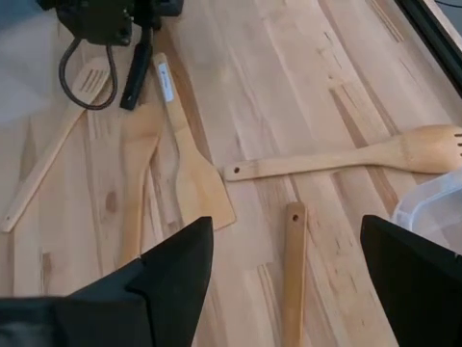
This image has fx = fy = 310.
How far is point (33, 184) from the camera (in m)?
0.462
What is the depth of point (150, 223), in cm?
40.9
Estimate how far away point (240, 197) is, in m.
0.395
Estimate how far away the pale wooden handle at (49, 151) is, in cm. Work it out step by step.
Real size ≈ 21.4 cm
Edges: (2, 231), (77, 106)
Size in pixels = √((77 − 2)² + (231 − 106)²) = 146 px
Distance from the camera = focal length × real size / size in pixels = 310 × 21.4 / 146 = 45.4 cm
